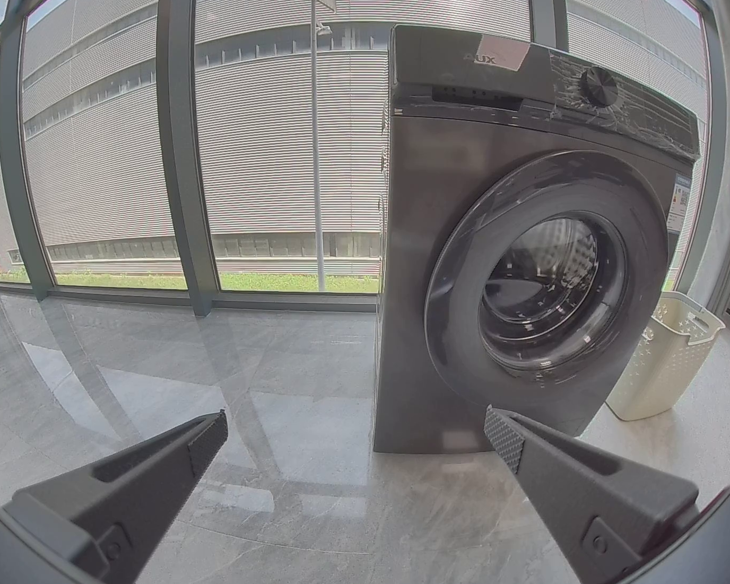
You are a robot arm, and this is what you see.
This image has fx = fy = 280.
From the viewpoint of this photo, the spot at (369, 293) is 1299 mm away.
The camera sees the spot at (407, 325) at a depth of 442 mm.
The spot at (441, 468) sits 604 mm from the camera.
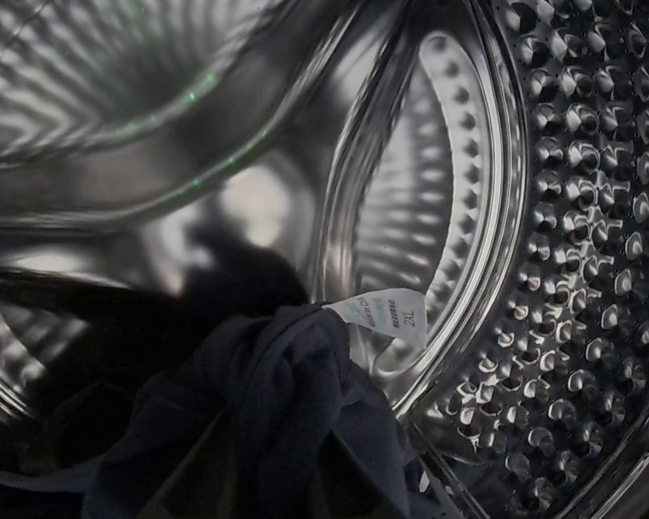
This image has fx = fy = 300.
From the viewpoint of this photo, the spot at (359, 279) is 199 mm away.
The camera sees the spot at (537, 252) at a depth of 251 mm.
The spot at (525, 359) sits 242 mm from the camera.
